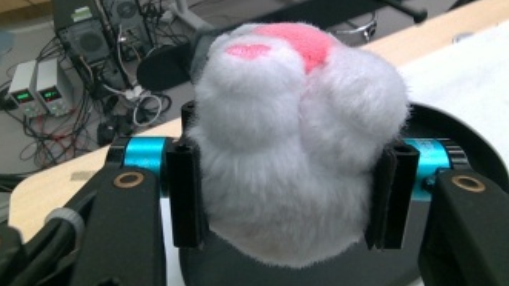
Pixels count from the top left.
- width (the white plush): 45 mm
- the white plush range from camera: 75 mm
